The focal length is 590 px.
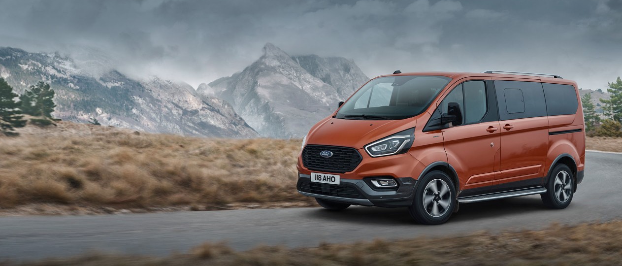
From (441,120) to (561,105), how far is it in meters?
3.38

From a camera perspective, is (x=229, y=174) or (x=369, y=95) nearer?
(x=369, y=95)

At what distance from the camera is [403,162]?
7756 millimetres

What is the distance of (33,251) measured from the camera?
536 centimetres

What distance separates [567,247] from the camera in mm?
5875

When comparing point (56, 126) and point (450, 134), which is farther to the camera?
point (56, 126)

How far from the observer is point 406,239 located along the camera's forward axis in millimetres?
6835

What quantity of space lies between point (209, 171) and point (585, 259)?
277 inches

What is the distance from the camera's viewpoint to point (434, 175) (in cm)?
802

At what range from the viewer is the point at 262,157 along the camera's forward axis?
45.1ft

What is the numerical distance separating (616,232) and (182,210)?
588 cm

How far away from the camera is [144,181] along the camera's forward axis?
9.59 meters

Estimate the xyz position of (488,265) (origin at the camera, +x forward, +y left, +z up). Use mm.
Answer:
(5052, -1500, -1123)

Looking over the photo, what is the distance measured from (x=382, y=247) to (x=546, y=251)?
5.07ft

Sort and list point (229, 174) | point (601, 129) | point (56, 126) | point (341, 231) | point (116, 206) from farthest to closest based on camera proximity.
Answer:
point (601, 129) → point (56, 126) → point (229, 174) → point (116, 206) → point (341, 231)

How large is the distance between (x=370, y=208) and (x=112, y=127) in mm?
12905

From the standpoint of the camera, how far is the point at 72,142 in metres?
13.6

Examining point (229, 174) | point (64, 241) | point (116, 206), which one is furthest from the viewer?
point (229, 174)

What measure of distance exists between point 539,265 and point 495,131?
13.6 ft

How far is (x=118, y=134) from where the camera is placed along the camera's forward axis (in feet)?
55.0

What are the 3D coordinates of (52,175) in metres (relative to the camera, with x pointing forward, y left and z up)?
(8.96, 3.90, -0.64)

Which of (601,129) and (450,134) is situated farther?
(601,129)

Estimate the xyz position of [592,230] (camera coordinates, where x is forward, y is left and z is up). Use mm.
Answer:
(7079, -3338, -1153)
